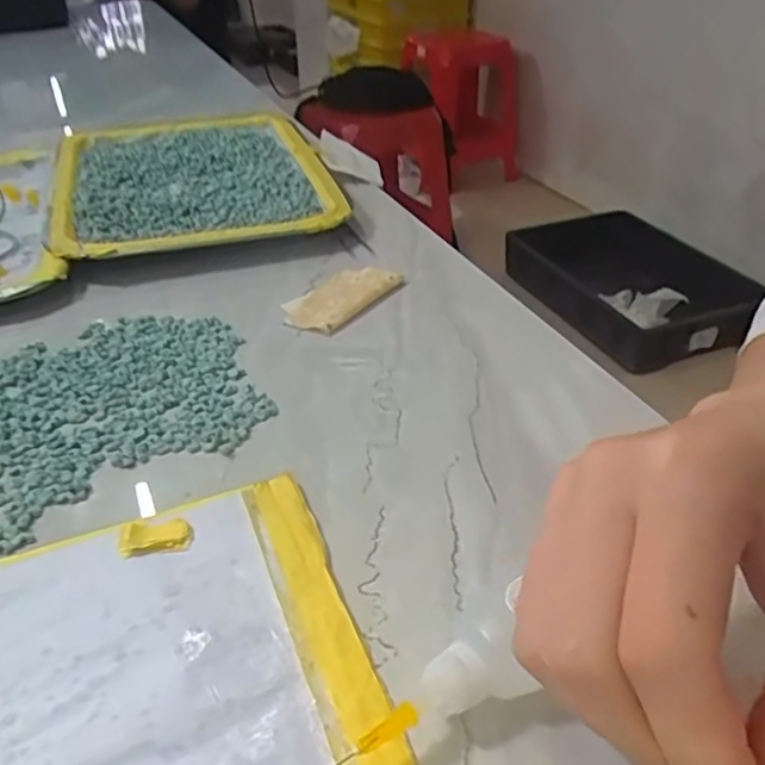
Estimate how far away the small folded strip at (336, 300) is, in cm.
39.4
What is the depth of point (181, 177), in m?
0.543
